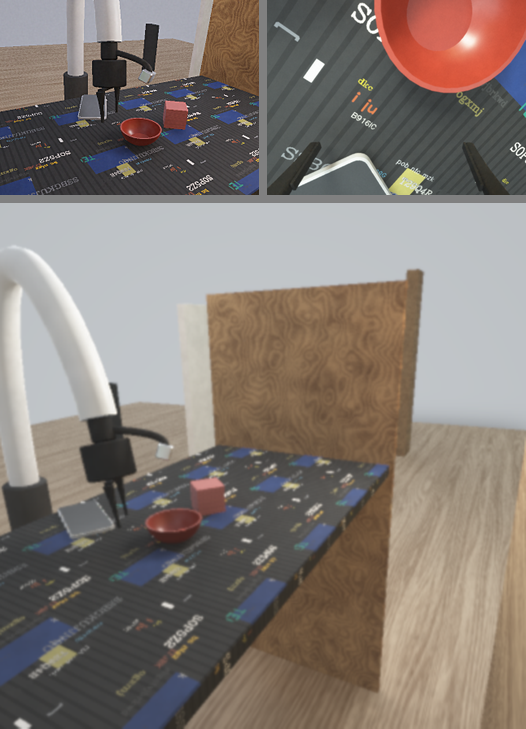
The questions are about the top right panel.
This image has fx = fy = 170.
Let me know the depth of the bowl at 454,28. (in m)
0.118 m

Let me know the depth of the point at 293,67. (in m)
0.115 m

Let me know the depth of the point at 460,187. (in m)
0.184 m

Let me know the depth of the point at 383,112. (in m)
0.137 m

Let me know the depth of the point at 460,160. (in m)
0.169 m

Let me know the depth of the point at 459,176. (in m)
0.178 m

